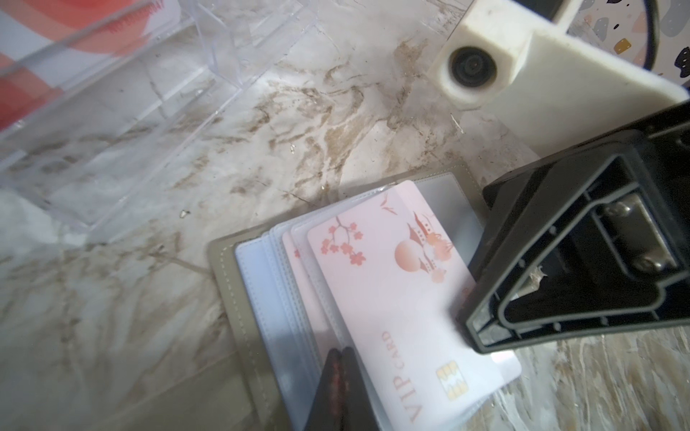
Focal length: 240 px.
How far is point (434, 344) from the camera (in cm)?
9.1
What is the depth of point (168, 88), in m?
0.123
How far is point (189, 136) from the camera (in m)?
0.119
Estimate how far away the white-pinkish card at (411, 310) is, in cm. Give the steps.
Real size ≈ 5.3 cm
Opposite edges: (352, 338), (473, 282)
Size in the image = sqrt((473 - 352)^2 + (338 - 282)^2) = 133 px
Distance = focal length * real size / size in the image = 240 * 5.3 / 133 = 9.6 cm
